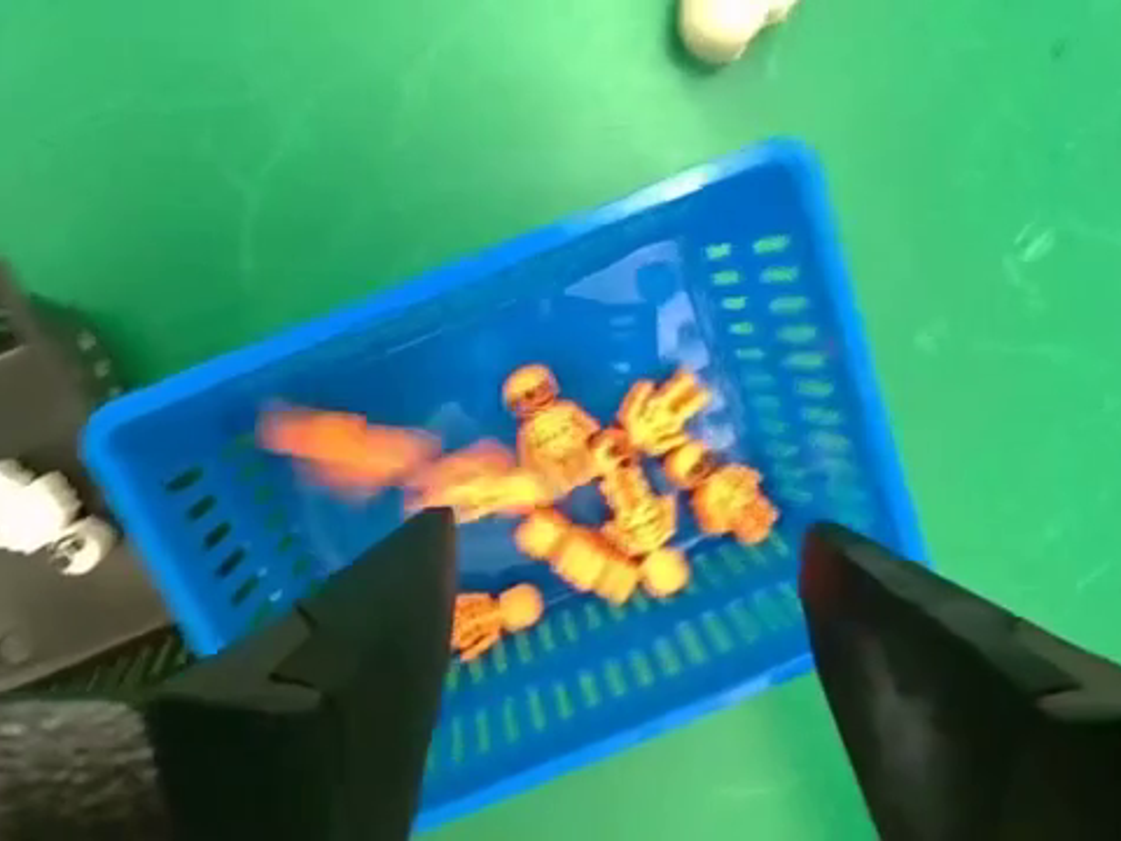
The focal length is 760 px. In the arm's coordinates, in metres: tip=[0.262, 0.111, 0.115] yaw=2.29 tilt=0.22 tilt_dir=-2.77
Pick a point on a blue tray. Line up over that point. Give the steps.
Blue tray: pixel (788, 258)
Going straight down, the gripper lands at: (576, 441)
Gap right in the image ≈ 0.043 m
Gap up in the image ≈ 0.045 m
Image right, in the arm's axes = (cos(yaw), sin(yaw)) = (cos(2.29), sin(2.29)) = (-0.659, 0.752)
Image up, in the arm's axes = (-sin(yaw), cos(yaw)) = (-0.752, -0.659)
Move = gap right × image right + gap up × image up = 0.043 × (-0.659, 0.752) + 0.045 × (-0.752, -0.659) = (-0.062, 0.003) m
Goal = tip + move = (0.262, 0.111) + (-0.062, 0.003) = (0.200, 0.114) m
Distance to move = √((-0.062)² + 0.003²) = 0.062 m
Already lined up (within 0.02 m)? 0.062 ≥ 0.02, so no
